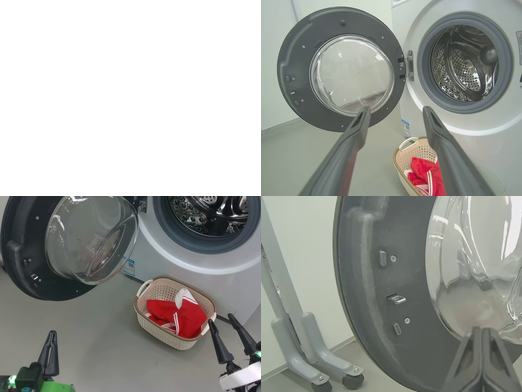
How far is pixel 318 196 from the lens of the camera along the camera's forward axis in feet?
3.21

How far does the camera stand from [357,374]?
0.69 metres

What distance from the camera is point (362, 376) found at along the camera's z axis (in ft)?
2.29

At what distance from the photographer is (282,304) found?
925mm

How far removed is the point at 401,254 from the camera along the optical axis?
158 mm
